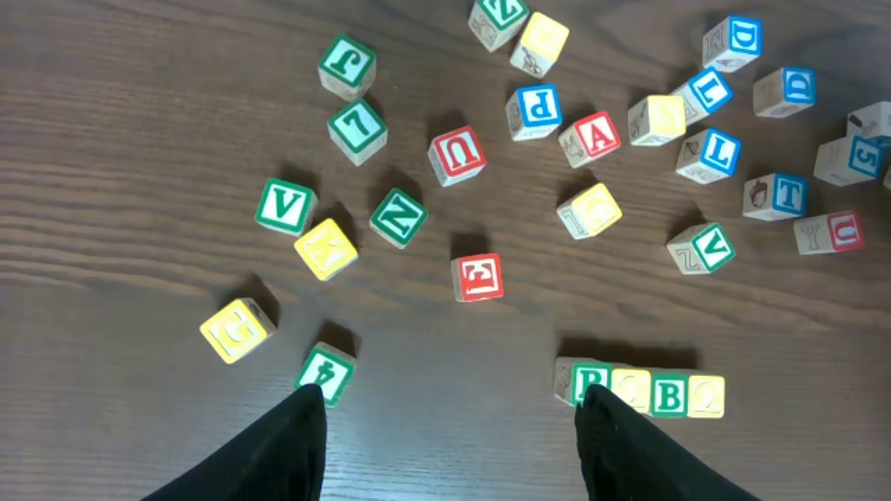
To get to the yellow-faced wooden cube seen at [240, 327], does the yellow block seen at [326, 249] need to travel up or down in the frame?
Down

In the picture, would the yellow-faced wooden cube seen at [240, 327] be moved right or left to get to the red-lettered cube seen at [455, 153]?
Right

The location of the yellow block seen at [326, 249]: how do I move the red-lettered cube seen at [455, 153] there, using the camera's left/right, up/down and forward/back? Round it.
Left 8 centimetres, down 7 centimetres and back 2 centimetres

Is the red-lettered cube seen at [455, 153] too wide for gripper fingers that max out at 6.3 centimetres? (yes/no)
No

